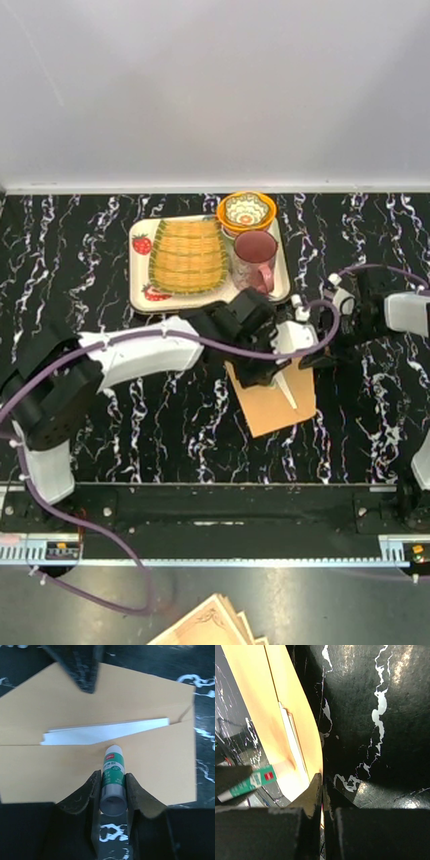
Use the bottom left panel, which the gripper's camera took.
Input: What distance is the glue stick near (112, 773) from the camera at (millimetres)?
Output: 135 millimetres
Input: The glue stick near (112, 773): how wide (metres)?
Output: 0.016 metres
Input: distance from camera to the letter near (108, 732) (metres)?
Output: 0.182 metres
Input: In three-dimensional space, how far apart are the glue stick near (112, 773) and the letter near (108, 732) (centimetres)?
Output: 6.0 centimetres
